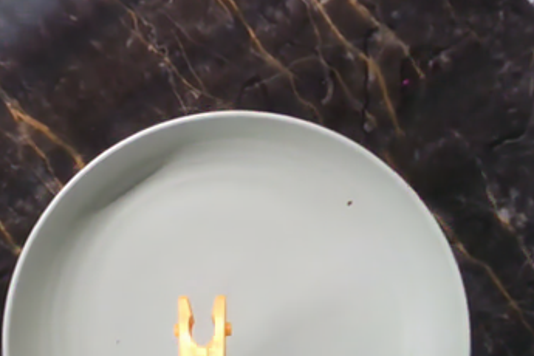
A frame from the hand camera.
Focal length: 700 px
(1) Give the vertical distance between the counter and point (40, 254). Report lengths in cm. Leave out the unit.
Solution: 2.5
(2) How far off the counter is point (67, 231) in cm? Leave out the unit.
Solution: 1.8
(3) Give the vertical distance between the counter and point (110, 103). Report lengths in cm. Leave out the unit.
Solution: 0.0
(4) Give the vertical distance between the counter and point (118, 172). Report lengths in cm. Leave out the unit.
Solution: 2.0
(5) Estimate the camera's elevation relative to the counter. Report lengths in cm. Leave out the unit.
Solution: 32.3
